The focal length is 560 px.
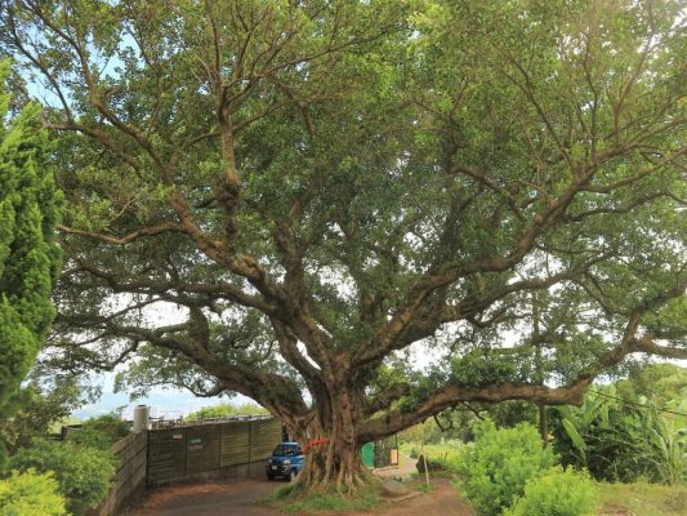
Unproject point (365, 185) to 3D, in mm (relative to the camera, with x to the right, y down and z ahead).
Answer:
(479, -1578, 12164)

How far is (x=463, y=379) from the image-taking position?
14.0 meters

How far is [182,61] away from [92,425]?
26.4 feet

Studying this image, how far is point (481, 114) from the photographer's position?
1087 cm

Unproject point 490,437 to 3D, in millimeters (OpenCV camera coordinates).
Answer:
(2345, 2867, 8898)

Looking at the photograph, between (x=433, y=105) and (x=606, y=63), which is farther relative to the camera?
(x=433, y=105)

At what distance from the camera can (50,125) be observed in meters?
9.43

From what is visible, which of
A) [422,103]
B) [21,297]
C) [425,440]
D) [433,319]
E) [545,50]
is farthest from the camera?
[425,440]

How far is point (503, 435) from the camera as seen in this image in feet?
28.7

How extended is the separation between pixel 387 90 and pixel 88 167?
5.85 m

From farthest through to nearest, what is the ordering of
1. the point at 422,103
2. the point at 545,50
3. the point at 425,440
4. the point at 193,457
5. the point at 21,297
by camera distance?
the point at 425,440 → the point at 193,457 → the point at 422,103 → the point at 545,50 → the point at 21,297

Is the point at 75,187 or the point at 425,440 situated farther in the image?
the point at 425,440

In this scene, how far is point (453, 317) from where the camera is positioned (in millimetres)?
14427

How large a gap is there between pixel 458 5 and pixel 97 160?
7943 mm

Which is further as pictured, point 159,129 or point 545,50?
point 159,129

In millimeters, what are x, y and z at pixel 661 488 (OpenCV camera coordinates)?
(7022, 5073, 12215)

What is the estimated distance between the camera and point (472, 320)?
16.4m

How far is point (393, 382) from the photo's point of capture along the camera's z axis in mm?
18247

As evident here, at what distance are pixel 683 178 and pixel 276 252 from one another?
31.4 feet

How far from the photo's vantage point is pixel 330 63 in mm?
10564

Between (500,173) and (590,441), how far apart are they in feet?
28.5

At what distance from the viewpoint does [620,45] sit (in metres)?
7.69

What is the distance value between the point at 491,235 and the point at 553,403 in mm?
4470
